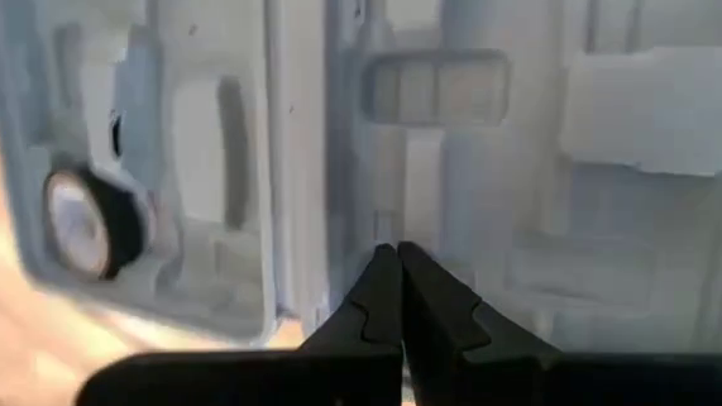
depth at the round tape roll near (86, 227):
14.3cm
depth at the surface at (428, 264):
8.7cm
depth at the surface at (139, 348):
18.7cm
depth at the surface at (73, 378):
21.7cm
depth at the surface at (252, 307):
13.5cm
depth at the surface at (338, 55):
10.6cm
